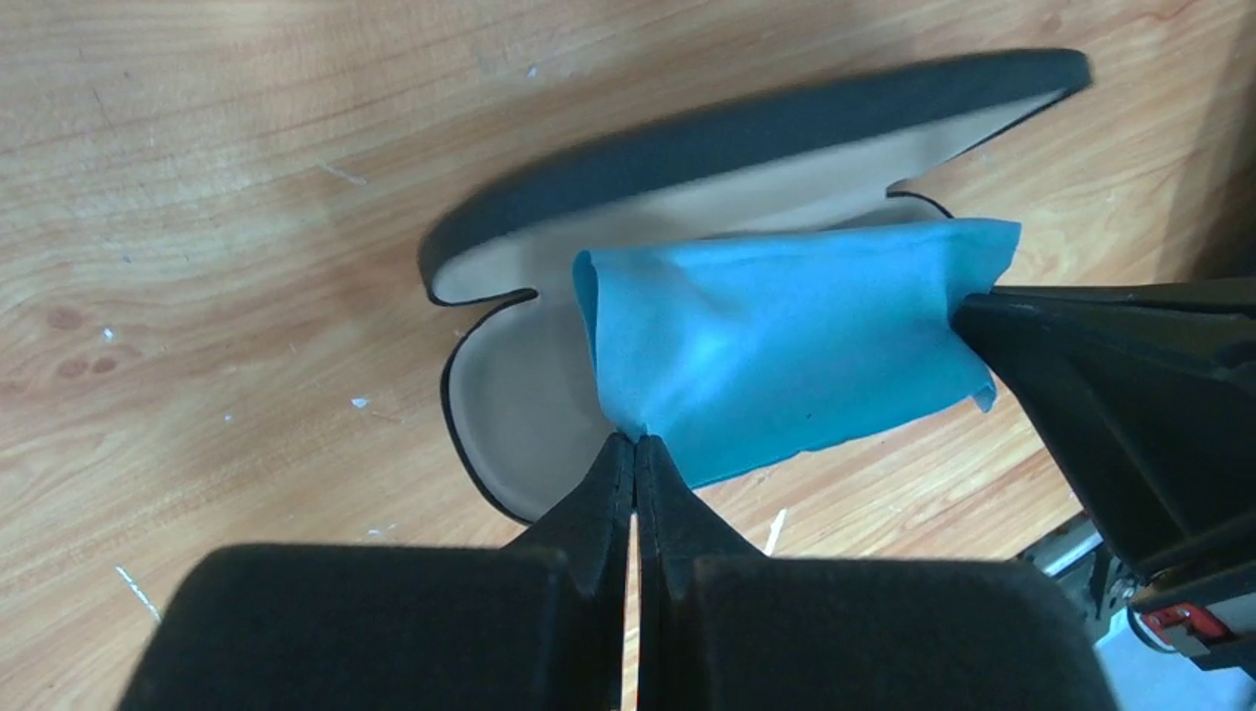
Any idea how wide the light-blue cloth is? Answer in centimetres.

around 5.6 centimetres

